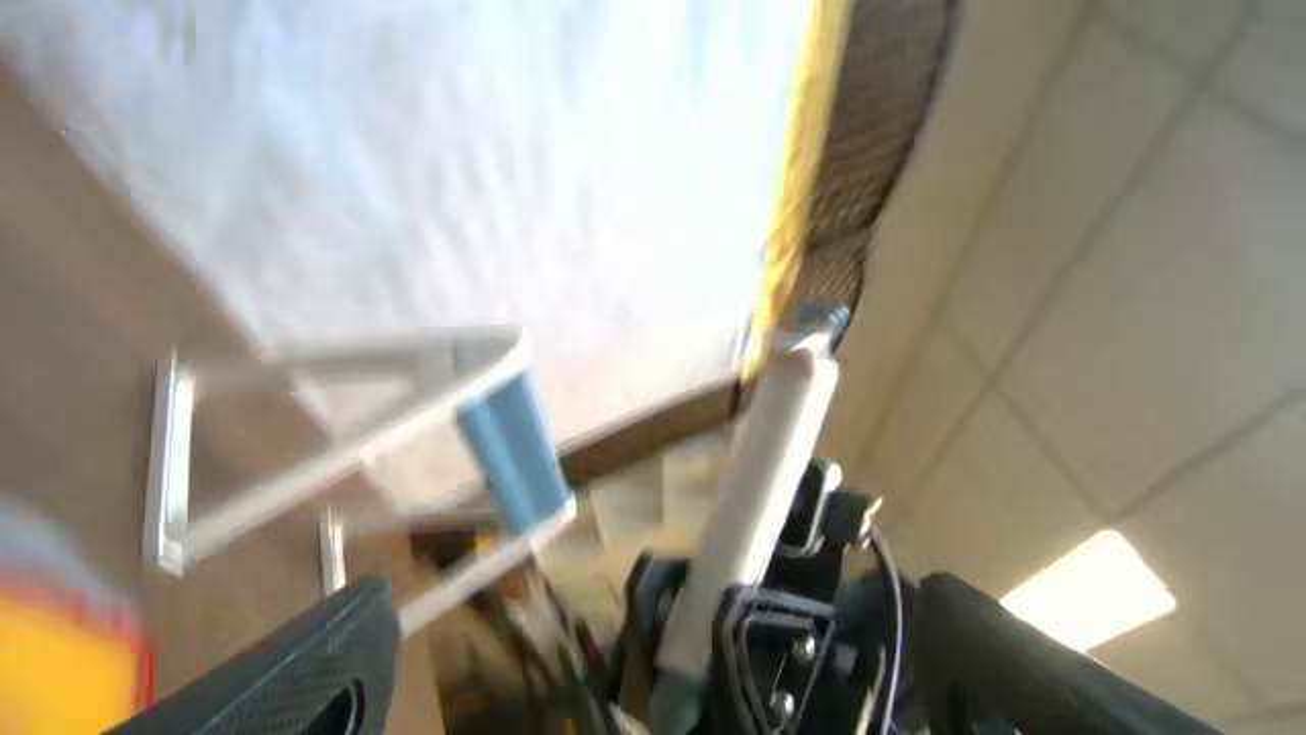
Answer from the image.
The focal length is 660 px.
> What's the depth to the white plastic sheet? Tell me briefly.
Looks like 76.9 cm.
